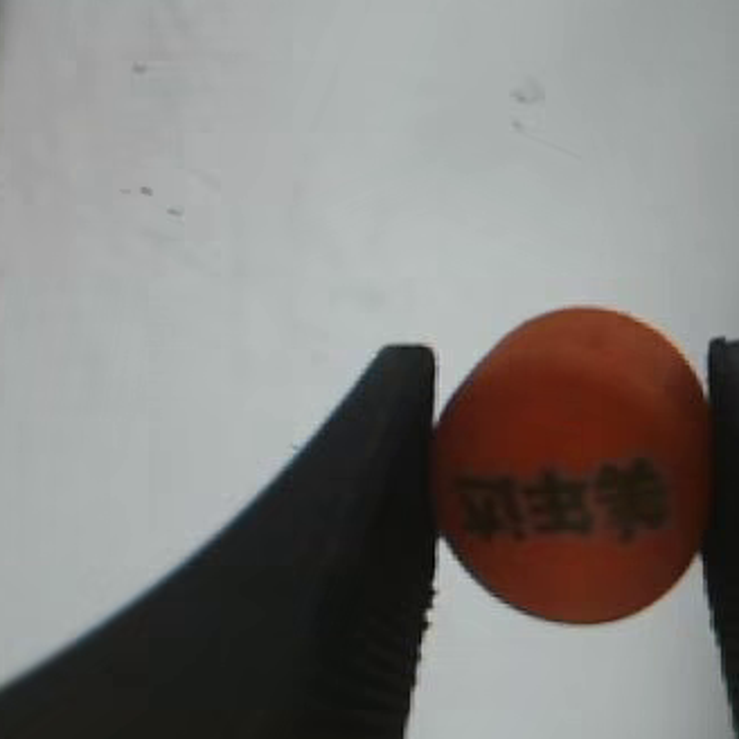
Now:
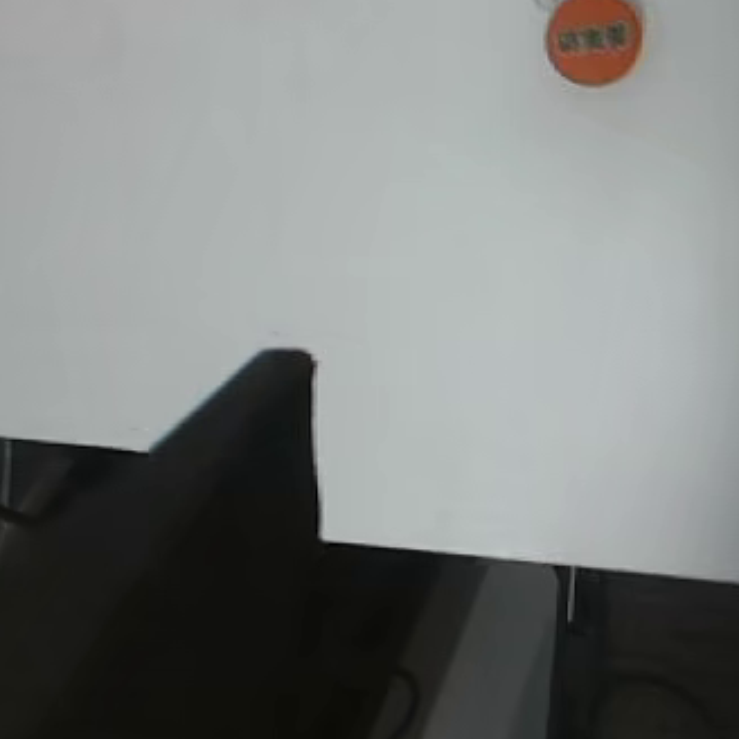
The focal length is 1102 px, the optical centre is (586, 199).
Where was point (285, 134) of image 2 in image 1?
hidden
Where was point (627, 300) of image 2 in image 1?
[628, 712]
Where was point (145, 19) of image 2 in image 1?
[133, 365]
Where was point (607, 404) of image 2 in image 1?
out of view
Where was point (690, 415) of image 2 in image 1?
out of view
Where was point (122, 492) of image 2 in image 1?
on the gripper
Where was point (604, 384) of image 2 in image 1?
out of view
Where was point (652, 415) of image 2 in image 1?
out of view
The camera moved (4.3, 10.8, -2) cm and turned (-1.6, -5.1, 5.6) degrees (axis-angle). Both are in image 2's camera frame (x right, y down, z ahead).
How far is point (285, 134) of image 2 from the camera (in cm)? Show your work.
Match in image 1: hidden, so can't triangulate
Estimated depth ≈ 35.5 cm
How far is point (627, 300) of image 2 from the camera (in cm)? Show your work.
Match in image 1: (628, 712)
Lens distortion: small
With the camera's turn undone = (628, 712) rotated by (1.6, 5.1, -5.6) degrees = (774, 668)
Disparity in y = 668 − 300 = 368 px
Pixels from centre = 668 − 199 = 469 px
Depth = (focal length × move down − pixels from centre × move ahead) / disparity = (1102 × 10.8 − 469 × (-2)) / 368 = (11901.6 − (-938)) / 368 = 12839.6 / 368 = 34.9 cm
